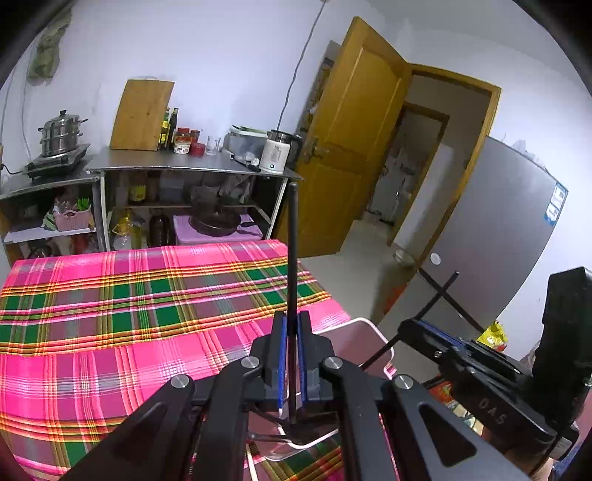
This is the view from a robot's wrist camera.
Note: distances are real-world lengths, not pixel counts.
* **spatial distance point (328, 138) to point (289, 123):** 389mm.
* **sensor-to-point (289, 123) distance:** 1512mm.
* **point (467, 228) observed depth:** 803mm.
* **point (328, 138) camera distance:** 1347mm.
* **point (99, 283) to point (467, 228) dist:** 1269mm.
